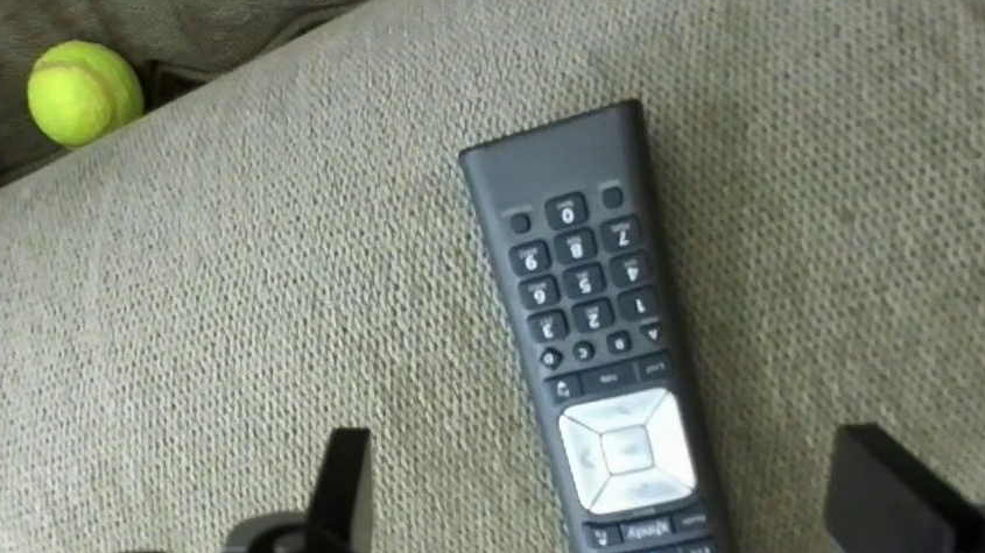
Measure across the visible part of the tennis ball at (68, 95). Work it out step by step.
Physical size ≈ 6.2 cm
Edges: (31, 115), (130, 65)
Size in pixels = √((130 - 31)² + (115 - 65)²) = 111 px
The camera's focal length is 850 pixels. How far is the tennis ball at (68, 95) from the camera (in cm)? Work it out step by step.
Depth = focal length × physical size / size in pixels = 850 × 6.2 / 111 = 47.5 cm
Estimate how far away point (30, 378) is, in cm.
30.7
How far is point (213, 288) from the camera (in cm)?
28.7
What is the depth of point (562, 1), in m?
0.276
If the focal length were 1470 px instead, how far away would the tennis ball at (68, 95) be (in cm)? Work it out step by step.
Depth = focal length × physical size / size in pixels = 1470 × 6.2 / 111 = 82.1 cm
